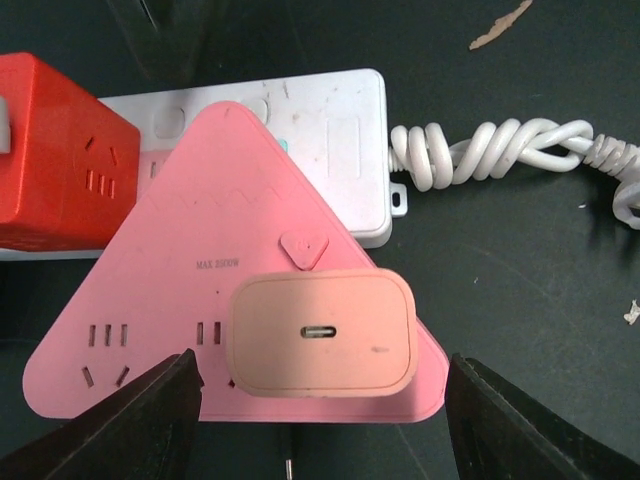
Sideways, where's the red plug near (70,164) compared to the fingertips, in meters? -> Measured left/right from the fingertips, the red plug near (70,164) sits 0.092m left.
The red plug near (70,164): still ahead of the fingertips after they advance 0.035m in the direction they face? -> yes
